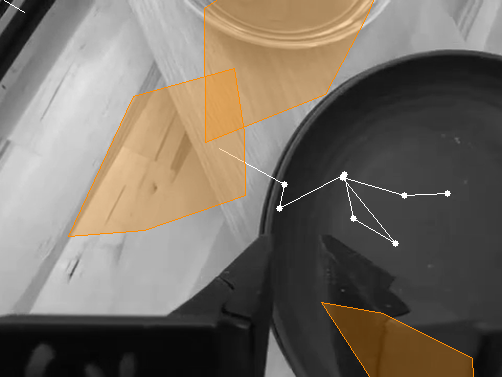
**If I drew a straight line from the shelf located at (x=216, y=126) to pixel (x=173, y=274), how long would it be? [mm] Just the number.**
105

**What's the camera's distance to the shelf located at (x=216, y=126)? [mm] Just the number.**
204

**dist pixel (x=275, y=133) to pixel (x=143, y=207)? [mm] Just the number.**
107

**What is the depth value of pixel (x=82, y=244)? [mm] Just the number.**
234

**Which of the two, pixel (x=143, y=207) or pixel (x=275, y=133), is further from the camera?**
pixel (x=143, y=207)

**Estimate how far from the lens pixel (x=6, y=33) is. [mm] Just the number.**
235

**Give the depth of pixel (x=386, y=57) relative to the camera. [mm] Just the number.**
218

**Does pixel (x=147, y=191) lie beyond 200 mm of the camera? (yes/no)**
Yes

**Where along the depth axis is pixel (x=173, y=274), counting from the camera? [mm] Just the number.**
233

